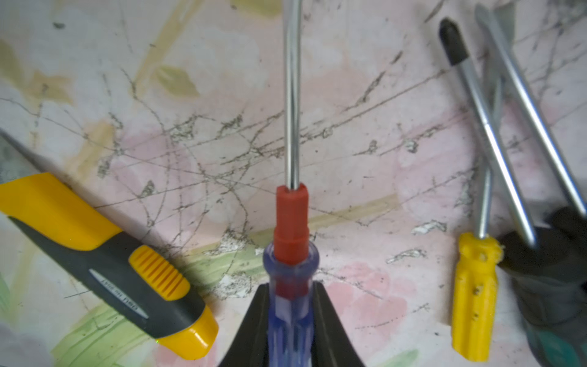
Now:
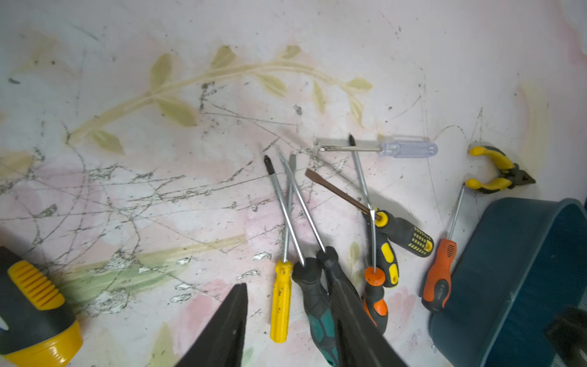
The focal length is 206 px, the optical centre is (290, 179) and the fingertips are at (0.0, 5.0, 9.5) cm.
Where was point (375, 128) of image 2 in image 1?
out of view
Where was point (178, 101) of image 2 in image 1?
out of view
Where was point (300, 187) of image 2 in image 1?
[524, 79]
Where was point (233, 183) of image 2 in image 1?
[367, 108]
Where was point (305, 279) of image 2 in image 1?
[551, 275]
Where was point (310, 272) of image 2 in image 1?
[561, 262]
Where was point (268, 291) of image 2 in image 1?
[441, 280]
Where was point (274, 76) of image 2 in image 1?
out of view
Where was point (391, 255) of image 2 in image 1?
out of view
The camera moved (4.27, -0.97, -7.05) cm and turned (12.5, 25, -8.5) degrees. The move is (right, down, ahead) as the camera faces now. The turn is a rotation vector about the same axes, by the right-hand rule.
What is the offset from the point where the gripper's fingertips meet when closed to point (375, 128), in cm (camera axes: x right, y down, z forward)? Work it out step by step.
In image 1: out of view, so can't triangulate
Depth: about 21.5 cm
Right of the camera: about 8.9 cm
Down from the camera: about -5.0 cm
From the fingertips = (right, down, depth) - fingertips = (8.9, -5.0, 21.5) - (0.0, 5.0, 9.5) = (8.9, -10.0, 12.0) cm
Between the fingers? no
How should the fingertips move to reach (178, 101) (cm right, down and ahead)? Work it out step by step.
In image 1: out of view, so can't triangulate
Depth: about 15.6 cm
Right of the camera: about -8.5 cm
Down from the camera: about -5.5 cm
From the fingertips = (right, down, depth) - fingertips = (-8.5, -5.5, 15.6) - (0.0, 5.0, 9.5) = (-8.5, -10.5, 6.1) cm
Between the fingers? no
